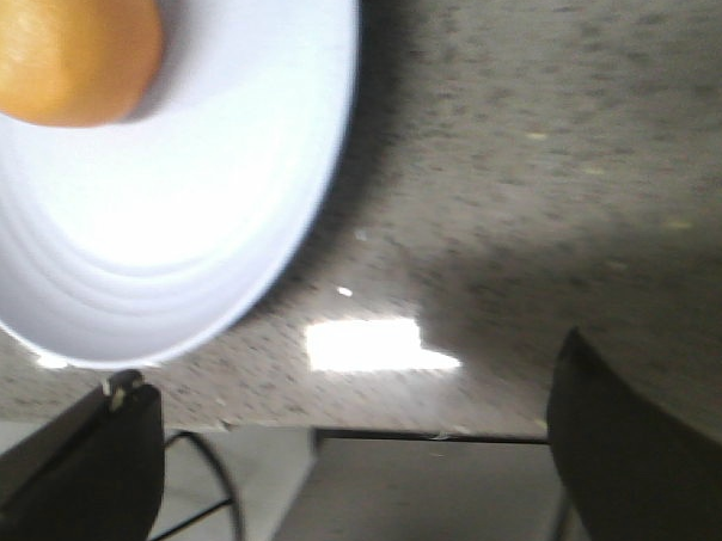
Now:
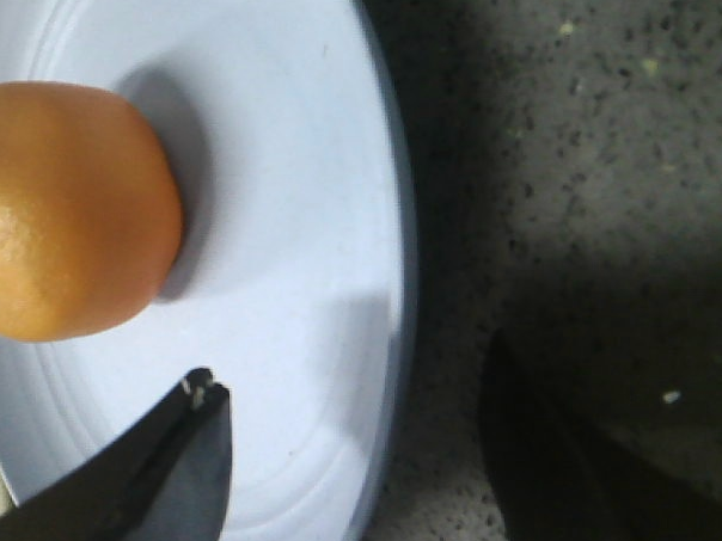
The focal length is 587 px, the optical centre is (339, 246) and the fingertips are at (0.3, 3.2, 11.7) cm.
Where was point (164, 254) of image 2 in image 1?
[149, 67]
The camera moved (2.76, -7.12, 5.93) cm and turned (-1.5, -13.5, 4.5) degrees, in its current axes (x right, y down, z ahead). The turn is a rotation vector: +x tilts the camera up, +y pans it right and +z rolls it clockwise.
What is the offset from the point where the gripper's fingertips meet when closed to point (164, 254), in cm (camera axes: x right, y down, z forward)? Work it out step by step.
Match in image 1: (149, 67)
Lens distortion: small
Without the rotation = (149, 67) rotated by (1.5, 13.5, -4.5) degrees = (279, 69)
Disparity in y = 69 − 254 = -185 px
Pixels from centre = 69 − 246 = -177 px
Depth = (focal length × move down − pixels from centre × move ahead) / disparity = (587 × (-7.12) − (-177) × 5.93) / (-185) = (-4179.44 − (-1049.61)) / (-185) = -3129.83 / (-185) = 16.9 cm
Right of the camera = (x − centre x) × depth / focal length = (164 − 339) × 16.9 / 587 = -5.0 cm
Down from the camera = (y − centre y) × depth / focal length = (254 − 246) × 16.9 / 587 = 0.2 cm
From the fingertips = (right, down, depth) − fingertips = (-5.0, 0.2, 16.9) − (0.3, 3.2, 11.7) = (-5.3, -3.0, 5.2) cm
If I closed now, would that point be between the fingertips? no
